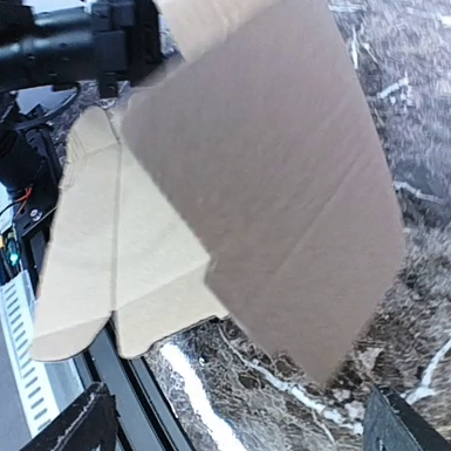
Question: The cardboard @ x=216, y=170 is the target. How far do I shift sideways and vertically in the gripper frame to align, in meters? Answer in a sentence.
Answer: It's 0.007 meters left and 0.049 meters up in the gripper's frame.

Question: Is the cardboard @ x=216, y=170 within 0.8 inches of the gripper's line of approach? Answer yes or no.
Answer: No

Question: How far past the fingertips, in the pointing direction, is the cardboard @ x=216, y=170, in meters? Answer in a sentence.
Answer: The approach-axis offset between the TCP and the cardboard @ x=216, y=170 is 0.039 meters.

